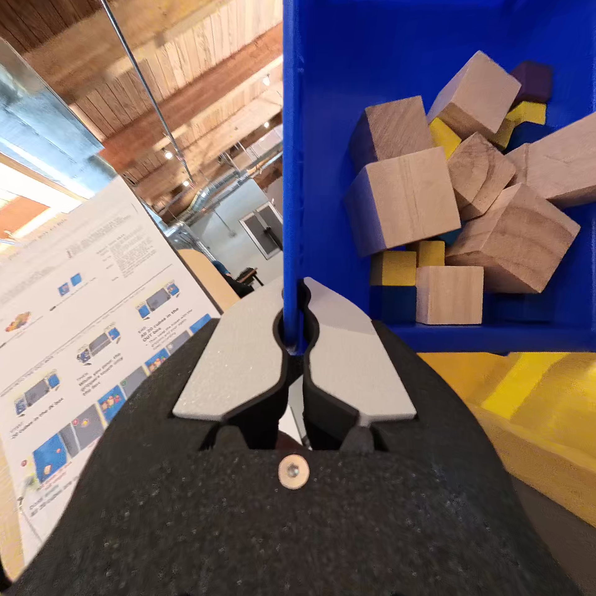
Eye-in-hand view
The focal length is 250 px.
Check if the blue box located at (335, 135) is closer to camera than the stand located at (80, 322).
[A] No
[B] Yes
B
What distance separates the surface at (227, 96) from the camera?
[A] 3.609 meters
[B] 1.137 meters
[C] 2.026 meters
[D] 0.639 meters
A
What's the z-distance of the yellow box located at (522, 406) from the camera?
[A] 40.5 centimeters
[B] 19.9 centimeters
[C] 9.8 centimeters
B
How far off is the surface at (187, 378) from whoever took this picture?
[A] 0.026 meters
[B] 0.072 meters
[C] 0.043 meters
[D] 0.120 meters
B
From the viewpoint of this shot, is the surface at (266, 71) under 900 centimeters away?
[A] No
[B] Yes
B
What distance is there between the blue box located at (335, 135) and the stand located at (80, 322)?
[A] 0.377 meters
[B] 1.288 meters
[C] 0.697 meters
A
